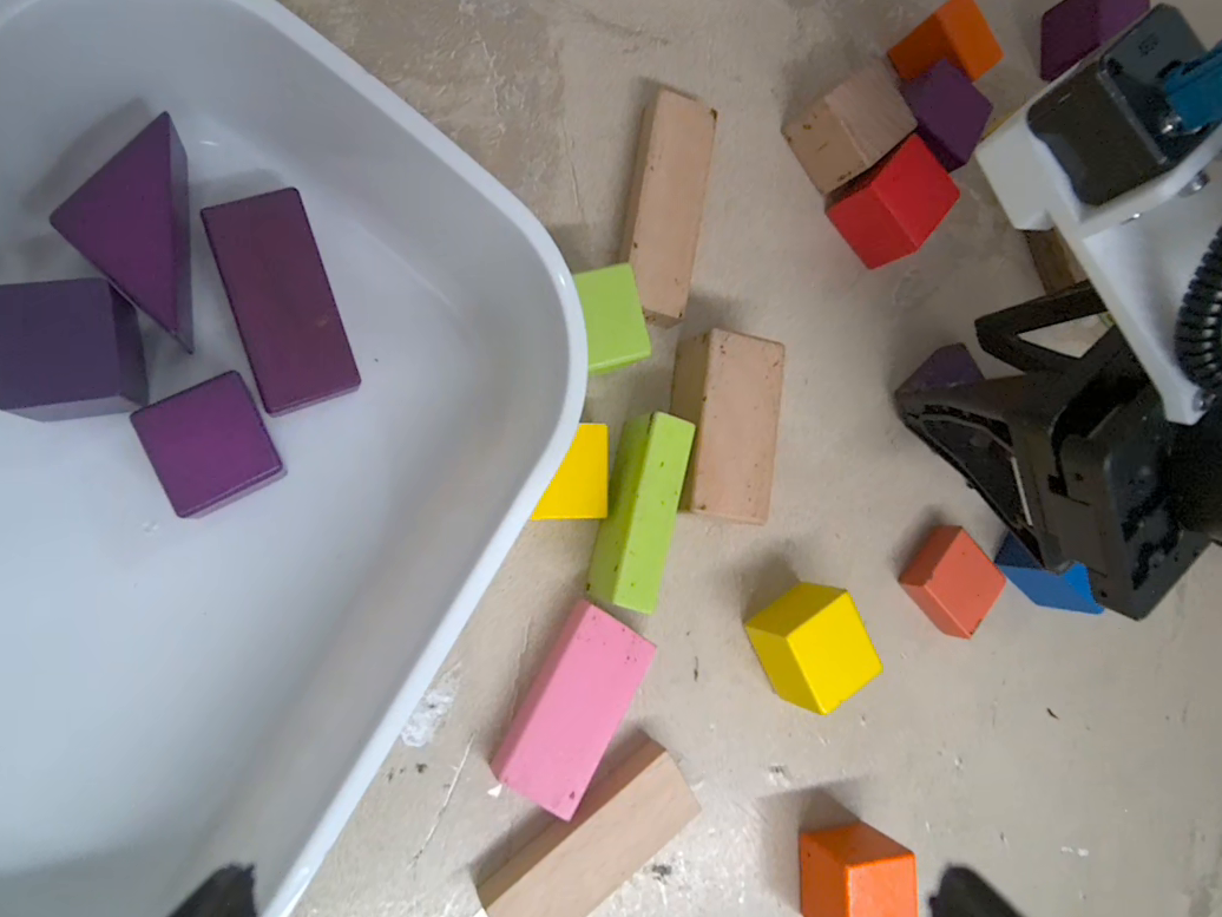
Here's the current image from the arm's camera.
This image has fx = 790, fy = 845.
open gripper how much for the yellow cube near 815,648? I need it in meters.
The width across the yellow cube near 815,648 works out to 0.038 m.
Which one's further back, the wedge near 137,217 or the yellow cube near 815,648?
Between the wedge near 137,217 and the yellow cube near 815,648, the one lying at greater depth is the yellow cube.
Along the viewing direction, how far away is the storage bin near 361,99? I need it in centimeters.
The camera sees the storage bin near 361,99 at a depth of 19.8 cm.
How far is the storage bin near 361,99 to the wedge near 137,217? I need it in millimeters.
Measured in 3D, the distance from the storage bin near 361,99 to the wedge near 137,217 is 68 mm.
